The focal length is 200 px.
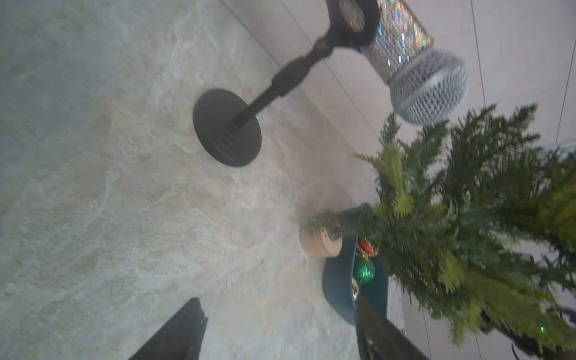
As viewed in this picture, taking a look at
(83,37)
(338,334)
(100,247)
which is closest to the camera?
(100,247)

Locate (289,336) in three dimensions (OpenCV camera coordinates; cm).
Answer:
(1.3, 21.2, 30.6)

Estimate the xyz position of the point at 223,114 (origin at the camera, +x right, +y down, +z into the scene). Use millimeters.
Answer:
(-84, -101, 296)

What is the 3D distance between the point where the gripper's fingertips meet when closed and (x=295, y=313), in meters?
0.270

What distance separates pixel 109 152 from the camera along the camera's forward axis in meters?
0.201

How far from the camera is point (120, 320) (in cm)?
17.7

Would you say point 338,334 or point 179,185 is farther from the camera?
point 338,334

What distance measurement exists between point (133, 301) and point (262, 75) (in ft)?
1.286

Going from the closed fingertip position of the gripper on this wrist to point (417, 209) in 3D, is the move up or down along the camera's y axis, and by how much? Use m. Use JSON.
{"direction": "up", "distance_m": 0.027}

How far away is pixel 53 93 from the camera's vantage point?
18.1cm

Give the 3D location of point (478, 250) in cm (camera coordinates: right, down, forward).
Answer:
(18.7, 5.5, 19.0)

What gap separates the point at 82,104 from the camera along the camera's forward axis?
19.4 centimetres

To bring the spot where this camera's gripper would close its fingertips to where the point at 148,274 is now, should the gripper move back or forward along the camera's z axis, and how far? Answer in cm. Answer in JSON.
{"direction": "forward", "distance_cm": 10.5}

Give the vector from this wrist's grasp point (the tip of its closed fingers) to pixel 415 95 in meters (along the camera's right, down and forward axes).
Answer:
(0.103, -0.116, 0.058)

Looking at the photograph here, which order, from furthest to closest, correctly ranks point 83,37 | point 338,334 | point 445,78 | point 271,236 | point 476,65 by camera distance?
point 476,65 → point 338,334 → point 271,236 → point 83,37 → point 445,78

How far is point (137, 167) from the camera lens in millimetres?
214

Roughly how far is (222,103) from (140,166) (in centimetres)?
14.2

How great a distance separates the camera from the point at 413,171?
0.750ft

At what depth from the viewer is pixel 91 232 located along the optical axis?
17.8 centimetres

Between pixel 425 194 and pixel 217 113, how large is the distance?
0.283 m

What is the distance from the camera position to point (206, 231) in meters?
0.252

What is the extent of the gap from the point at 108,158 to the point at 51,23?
0.424ft

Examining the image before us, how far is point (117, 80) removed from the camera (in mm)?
220

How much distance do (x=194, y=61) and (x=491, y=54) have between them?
1.934 ft

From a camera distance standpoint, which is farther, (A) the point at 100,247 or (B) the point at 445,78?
(A) the point at 100,247

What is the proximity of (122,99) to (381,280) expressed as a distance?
1.848 ft
